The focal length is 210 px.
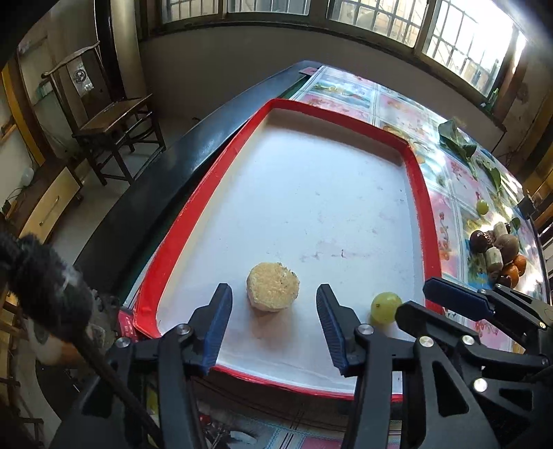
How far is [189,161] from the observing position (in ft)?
0.675

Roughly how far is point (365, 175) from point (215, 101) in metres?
1.541

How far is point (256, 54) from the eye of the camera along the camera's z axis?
96.0cm

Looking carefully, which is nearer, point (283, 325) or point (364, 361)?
point (364, 361)

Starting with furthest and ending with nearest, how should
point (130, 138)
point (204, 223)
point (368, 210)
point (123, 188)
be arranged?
point (130, 138), point (123, 188), point (368, 210), point (204, 223)

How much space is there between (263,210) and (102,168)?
1.680 m

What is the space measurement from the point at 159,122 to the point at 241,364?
2.047 meters

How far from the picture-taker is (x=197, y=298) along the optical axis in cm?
13.6

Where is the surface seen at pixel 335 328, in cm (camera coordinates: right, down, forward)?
(2.7, 4.1, 8.4)

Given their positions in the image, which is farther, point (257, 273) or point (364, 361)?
point (257, 273)

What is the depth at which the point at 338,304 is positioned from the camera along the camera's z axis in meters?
0.100

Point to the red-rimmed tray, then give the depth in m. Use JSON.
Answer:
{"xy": [420, 193], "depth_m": 0.188}

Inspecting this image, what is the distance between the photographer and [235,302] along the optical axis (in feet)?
0.453

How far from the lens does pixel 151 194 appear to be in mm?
181

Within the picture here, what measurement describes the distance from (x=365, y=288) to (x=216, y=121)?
262 mm

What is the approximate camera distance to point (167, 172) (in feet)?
0.644

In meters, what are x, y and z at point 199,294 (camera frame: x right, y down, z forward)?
(-0.052, 0.043, 0.138)

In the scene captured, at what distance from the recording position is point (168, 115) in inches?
59.40
